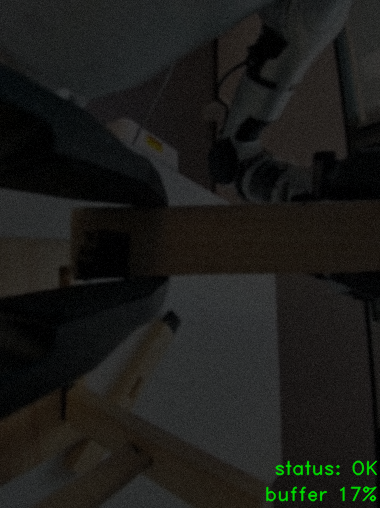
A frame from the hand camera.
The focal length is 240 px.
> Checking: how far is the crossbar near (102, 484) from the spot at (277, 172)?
About 15.0 inches, straight-line.
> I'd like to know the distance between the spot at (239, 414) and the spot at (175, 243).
About 25.6 inches apart.
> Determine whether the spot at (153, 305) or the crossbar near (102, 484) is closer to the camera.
Closer: the spot at (153, 305)
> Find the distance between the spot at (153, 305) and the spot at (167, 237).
My estimate is 1.1 inches.
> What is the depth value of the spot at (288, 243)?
That's 4.0 inches.
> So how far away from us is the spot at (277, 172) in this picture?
It's roughly 13.4 inches from the lens.
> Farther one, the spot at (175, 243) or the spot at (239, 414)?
It would be the spot at (239, 414).
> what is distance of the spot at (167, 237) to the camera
I'd estimate 3.8 inches.
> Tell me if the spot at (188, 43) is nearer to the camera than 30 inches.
yep
